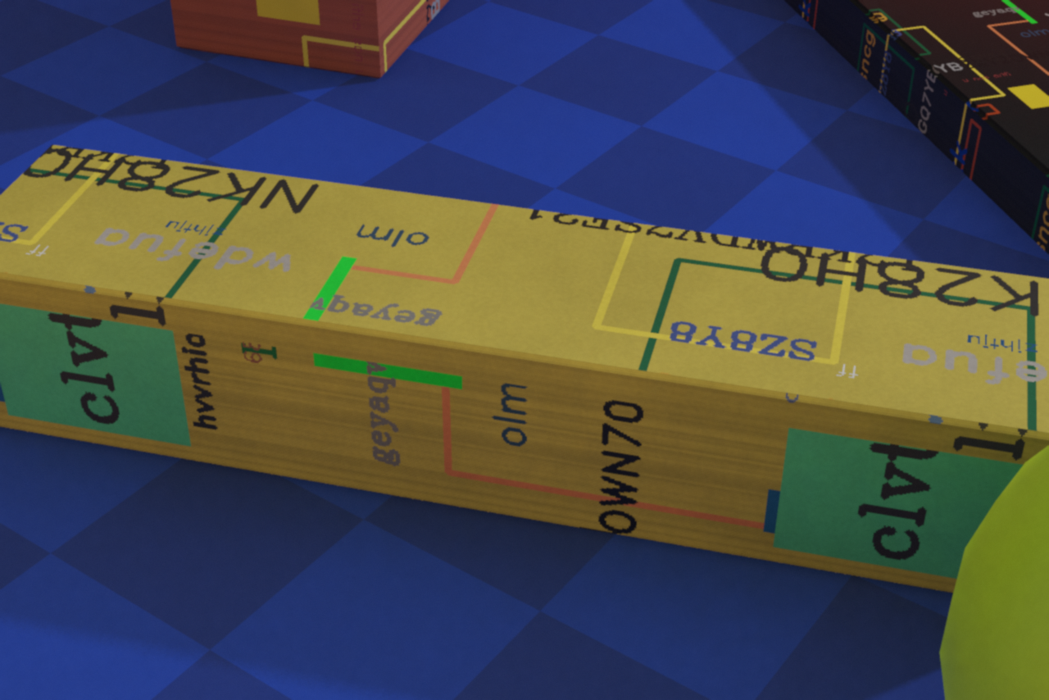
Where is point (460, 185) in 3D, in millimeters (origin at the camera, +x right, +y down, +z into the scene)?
(-15, -38, 366)

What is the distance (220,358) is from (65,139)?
13.9 centimetres

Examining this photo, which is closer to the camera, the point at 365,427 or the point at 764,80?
the point at 365,427

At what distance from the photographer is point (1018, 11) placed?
40.4 centimetres

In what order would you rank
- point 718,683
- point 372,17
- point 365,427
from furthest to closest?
1. point 372,17
2. point 365,427
3. point 718,683

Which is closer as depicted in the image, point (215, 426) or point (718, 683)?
point (718, 683)

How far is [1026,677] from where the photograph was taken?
0.589 feet

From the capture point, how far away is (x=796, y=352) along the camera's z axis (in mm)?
253

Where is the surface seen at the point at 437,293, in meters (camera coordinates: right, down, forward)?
(-0.015, -0.010, 0.266)

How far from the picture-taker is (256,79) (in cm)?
40.9

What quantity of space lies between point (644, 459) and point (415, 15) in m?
0.204

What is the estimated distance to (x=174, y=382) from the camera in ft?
0.902

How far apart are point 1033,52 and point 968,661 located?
0.769ft

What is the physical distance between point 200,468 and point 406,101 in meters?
0.146

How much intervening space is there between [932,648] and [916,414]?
3.9 cm

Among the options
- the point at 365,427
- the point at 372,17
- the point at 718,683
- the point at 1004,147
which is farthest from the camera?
the point at 372,17

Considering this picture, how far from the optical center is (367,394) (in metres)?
0.265

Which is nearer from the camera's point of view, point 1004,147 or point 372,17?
point 1004,147

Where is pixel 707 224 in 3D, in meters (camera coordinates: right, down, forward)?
(0.041, -0.028, 0.352)

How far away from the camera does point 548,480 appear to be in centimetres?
26.6

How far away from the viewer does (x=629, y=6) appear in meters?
0.447

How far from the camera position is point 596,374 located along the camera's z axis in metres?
0.251

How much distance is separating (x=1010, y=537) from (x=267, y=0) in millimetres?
273
